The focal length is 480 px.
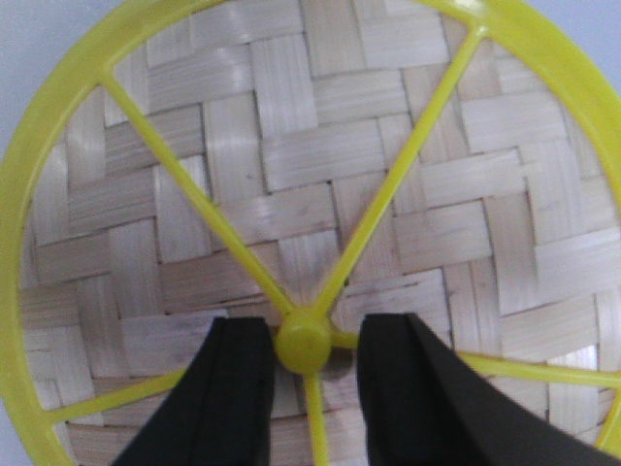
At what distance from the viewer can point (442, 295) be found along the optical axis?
131 millimetres

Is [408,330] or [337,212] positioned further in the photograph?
[337,212]

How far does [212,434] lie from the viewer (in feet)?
0.243

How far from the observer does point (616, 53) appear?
15.7 centimetres

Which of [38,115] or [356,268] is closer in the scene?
[356,268]

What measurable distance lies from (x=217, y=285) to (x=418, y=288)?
0.181 ft

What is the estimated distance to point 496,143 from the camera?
135mm

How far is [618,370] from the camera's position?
14.3cm

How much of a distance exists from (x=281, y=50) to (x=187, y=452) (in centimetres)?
10.7

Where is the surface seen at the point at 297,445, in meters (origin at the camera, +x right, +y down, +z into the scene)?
(-0.003, 0.063, 0.136)

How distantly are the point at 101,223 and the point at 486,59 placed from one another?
0.399 feet

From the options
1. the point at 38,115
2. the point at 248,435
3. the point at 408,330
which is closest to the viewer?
the point at 248,435

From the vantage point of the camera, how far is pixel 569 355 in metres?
0.139

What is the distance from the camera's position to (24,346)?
15.5 centimetres

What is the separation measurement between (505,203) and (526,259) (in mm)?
17

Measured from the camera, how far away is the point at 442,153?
13.3 cm

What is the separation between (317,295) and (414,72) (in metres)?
0.068

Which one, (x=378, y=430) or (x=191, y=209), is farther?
(x=191, y=209)

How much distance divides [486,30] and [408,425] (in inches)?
4.38

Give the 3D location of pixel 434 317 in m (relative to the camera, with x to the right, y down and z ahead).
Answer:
(0.035, 0.026, 0.131)

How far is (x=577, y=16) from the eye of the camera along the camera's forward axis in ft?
0.514

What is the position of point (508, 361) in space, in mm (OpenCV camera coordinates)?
(56, 39, 135)

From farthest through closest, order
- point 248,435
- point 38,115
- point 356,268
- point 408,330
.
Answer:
point 38,115 > point 356,268 > point 408,330 > point 248,435
